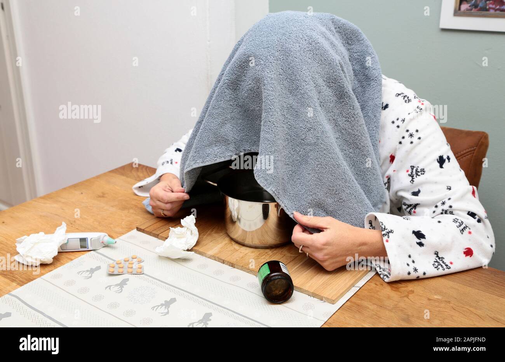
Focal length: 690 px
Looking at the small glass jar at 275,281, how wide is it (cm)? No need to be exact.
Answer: 7 centimetres
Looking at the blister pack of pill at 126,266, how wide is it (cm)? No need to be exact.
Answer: 4 centimetres
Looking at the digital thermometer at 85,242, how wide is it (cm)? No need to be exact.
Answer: 4 centimetres
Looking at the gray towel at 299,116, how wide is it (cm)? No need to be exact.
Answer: 49 centimetres
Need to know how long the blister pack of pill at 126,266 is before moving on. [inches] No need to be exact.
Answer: 3 inches
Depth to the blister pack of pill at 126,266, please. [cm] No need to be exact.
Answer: 155 centimetres
